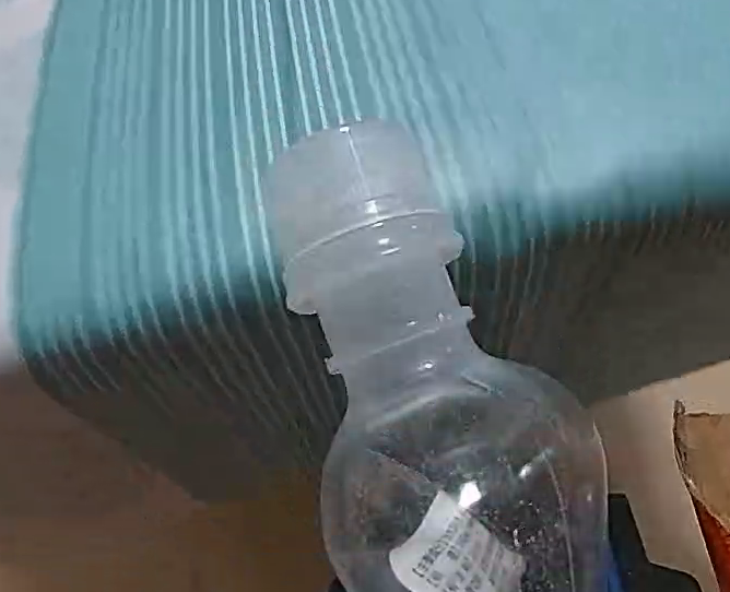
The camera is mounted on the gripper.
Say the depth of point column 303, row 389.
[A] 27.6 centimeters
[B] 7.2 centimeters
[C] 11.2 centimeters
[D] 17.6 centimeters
[D] 17.6 centimeters
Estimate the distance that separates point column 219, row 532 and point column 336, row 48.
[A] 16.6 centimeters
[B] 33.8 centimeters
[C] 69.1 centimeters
[C] 69.1 centimeters
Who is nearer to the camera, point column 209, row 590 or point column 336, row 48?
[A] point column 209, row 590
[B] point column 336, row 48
[B] point column 336, row 48
